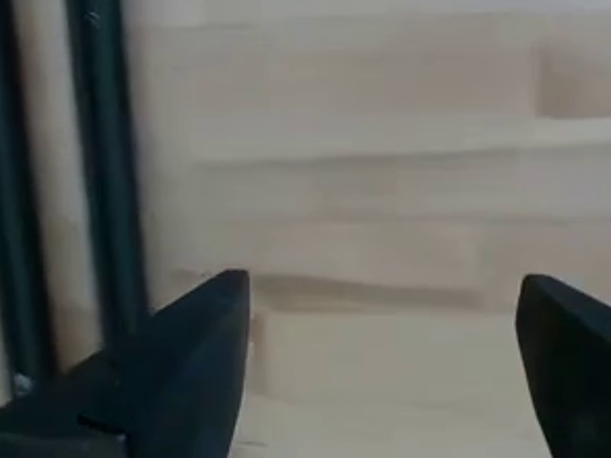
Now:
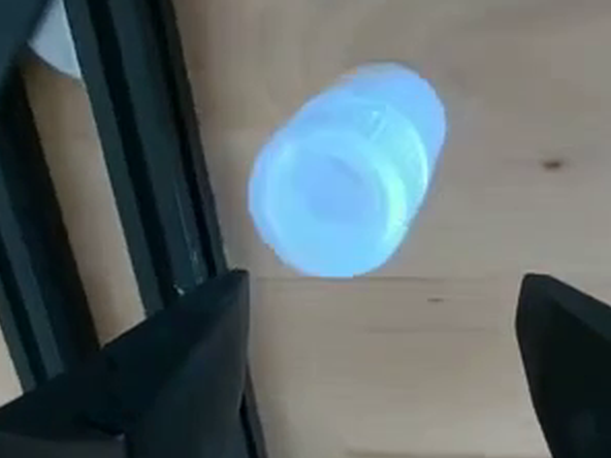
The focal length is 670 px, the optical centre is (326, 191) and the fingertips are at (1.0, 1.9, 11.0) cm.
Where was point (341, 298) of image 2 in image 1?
[198, 41]
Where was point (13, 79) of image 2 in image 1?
out of view
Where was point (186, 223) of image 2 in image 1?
out of view
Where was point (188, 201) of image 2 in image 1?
out of view
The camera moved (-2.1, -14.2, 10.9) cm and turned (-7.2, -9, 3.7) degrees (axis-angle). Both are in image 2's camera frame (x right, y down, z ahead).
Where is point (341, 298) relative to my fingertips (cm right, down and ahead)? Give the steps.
Same point in image 1: (198, 41)
Lens distortion: small
Without the rotation = (198, 41) rotated by (7.2, 9, -3.7) degrees = (290, -41)
Disparity in y = -41 - 298 = -339 px
Pixels from centre = -41 - 191 = -232 px
Depth = (focal length * move down - pixels from centre * move ahead) / disparity = (670 * (-14.2) - (-232) * 10.9) / (-339) = (-9514 - (-2528.8)) / (-339) = -6985.2 / (-339) = 20.6 cm
Right of the camera = (x - centre x) * depth / focal length = (341 - 326) * 20.6 / 670 = 0.5 cm
Down from the camera = (y - centre y) * depth / focal length = (298 - 191) * 20.6 / 670 = 3.3 cm
Offset = (right, down, depth) - fingertips = (0.5, 3.3, 20.6) - (1.0, 1.9, 11.0) = (-0.5, 1.4, 9.6) cm
Between the fingers? no
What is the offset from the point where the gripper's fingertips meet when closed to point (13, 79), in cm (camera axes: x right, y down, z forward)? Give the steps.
Same point in image 1: out of view, so can't triangulate
Depth by eye ≈ 20.0 cm
Right of the camera = (x - centre x) * depth / focal length = (13 - 326) * 20.0 / 670 = -9.3 cm
Down from the camera = (y - centre y) * depth / focal length = (79 - 191) * 20.0 / 670 = -3.3 cm
Offset = (right, down, depth) - fingertips = (-9.3, -3.3, 20.0) - (1.0, 1.9, 11.0) = (-10.3, -5.2, 9.0) cm
Between the fingers? no
